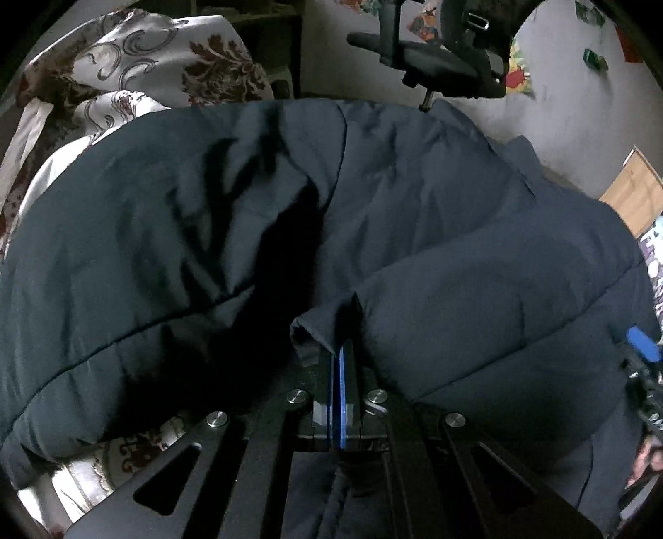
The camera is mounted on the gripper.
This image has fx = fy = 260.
Work out how far pixel column 206, row 424 is from the camera's viewpoint. A rough figure will do.
6 cm
Depth to pixel column 190, row 248, please.
[a] 10 cm
[b] 6 cm
[a] 10 cm
Camera-to-pixel column 336, row 354 range?
[a] 10 cm
[b] 16 cm
[c] 24 cm
[a] 10 cm
Range to pixel column 214, row 269?
[a] 10 cm
[b] 15 cm
[a] 10 cm
camera to pixel column 178, row 167 distance pls
[a] 11 cm
[b] 6 cm
[c] 47 cm
[d] 23 cm
[a] 11 cm
Range to pixel column 316, row 317?
[a] 6 cm
[b] 11 cm
[b] 11 cm
